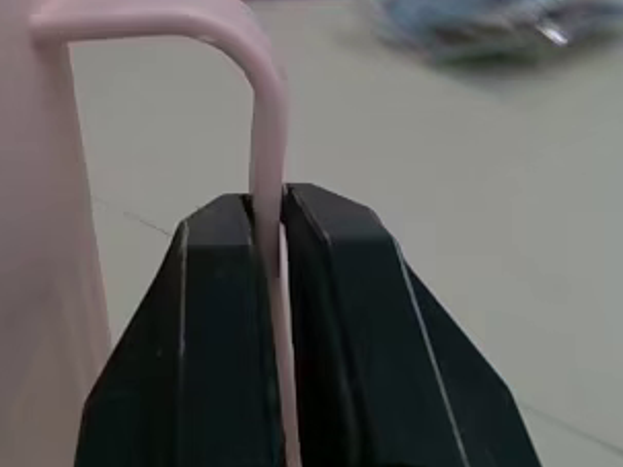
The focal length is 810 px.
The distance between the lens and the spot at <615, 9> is 524 millimeters.
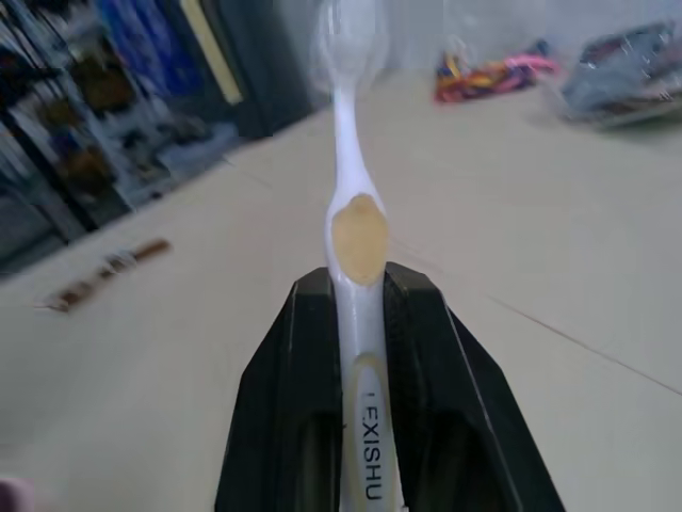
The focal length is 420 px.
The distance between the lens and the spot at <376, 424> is 73 millimeters.
